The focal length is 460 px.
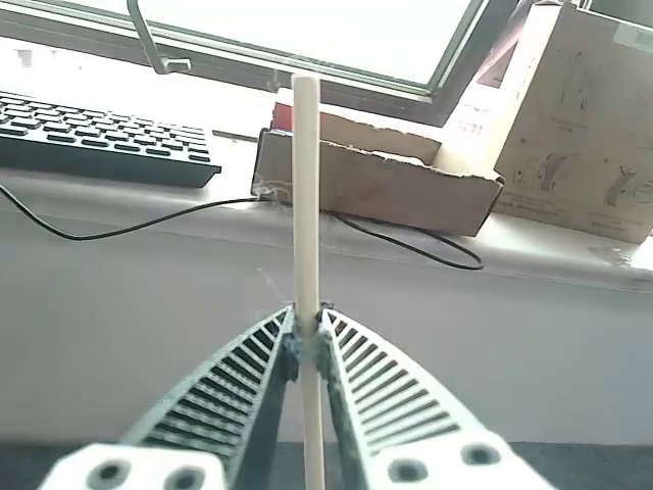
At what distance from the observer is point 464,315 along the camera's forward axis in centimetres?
44.3

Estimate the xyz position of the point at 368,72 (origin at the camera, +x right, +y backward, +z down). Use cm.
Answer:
(6.0, -65.4, -24.4)

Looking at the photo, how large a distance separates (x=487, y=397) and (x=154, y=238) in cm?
38.1

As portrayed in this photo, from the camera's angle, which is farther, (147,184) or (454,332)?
(454,332)

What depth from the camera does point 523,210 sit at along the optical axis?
438mm

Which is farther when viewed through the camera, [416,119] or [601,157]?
[416,119]

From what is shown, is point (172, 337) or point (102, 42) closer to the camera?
point (172, 337)

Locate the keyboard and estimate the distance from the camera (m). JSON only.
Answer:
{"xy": [103, 127], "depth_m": 0.327}

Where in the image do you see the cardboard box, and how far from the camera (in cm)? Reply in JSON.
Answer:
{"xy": [592, 113], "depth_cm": 39.4}

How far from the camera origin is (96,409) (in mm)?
429

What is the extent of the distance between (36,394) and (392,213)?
1.154 ft

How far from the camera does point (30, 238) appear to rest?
346 mm

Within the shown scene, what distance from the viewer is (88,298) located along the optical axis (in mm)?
377

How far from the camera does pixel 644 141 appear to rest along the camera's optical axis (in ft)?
1.33

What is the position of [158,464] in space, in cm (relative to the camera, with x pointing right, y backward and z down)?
(-2.6, -7.2, 3.4)

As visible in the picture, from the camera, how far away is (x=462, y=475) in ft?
0.23

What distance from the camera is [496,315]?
1.468ft

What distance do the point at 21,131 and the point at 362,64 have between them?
1.565ft

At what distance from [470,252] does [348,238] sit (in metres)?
0.09
